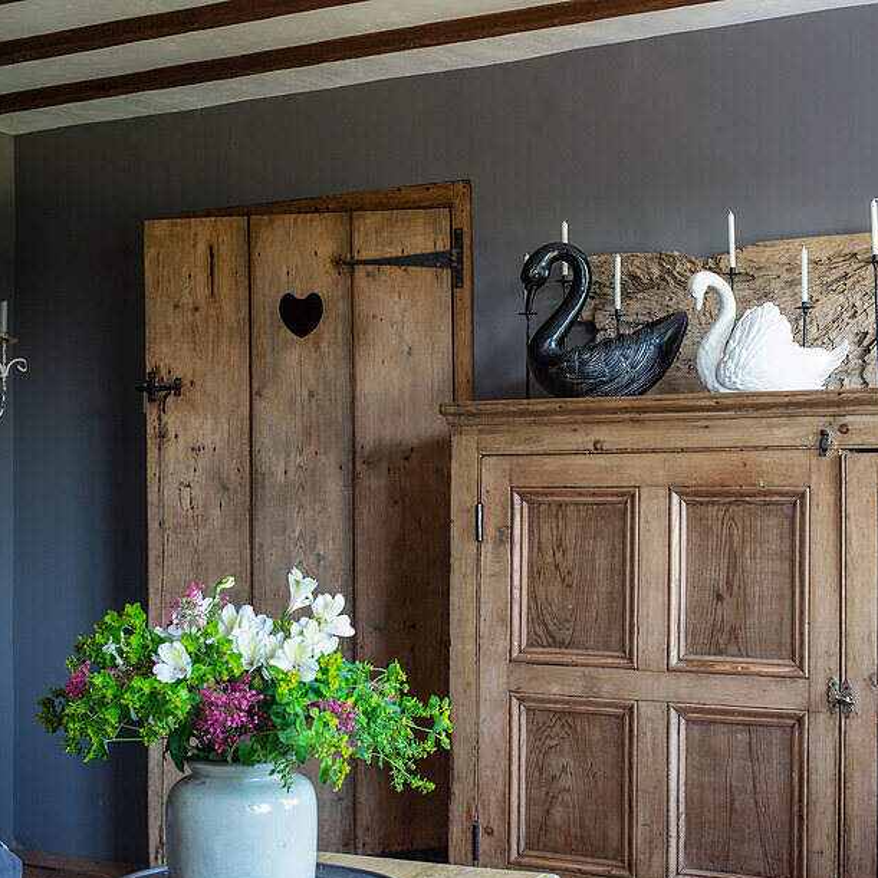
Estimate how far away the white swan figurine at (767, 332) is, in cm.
287.9
